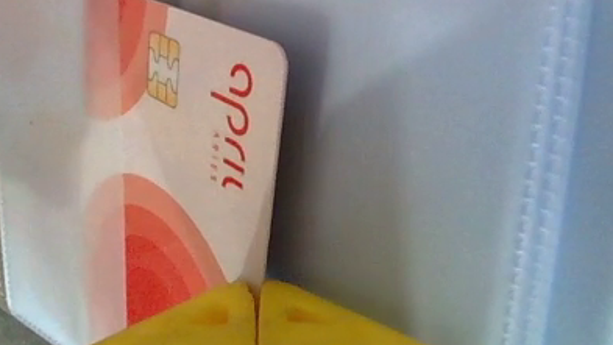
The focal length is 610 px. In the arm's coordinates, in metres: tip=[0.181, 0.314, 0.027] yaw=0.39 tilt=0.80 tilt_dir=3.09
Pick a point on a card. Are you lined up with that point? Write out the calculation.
Card: pixel (183, 89)
Going straight down, the gripper lands at: (311, 288)
Gap right in the image ≈ -0.015 m
Gap up in the image ≈ 0.033 m
Image right, in the arm's axes = (cos(yaw), sin(yaw)) = (cos(0.39), sin(0.39)) = (0.925, 0.380)
Image up, in the arm's axes = (-sin(yaw), cos(yaw)) = (-0.380, 0.925)
Move = gap right × image right + gap up × image up = -0.015 × (0.925, 0.380) + 0.033 × (-0.380, 0.925) = (-0.026, 0.025) m
Target = tip + move = (0.181, 0.314) + (-0.026, 0.025) = (0.155, 0.339) m
Length of the move = √((-0.026)² + 0.025²) = 0.036 m
Lined up (within 0.02 m)? 0.036 ≥ 0.02, so no
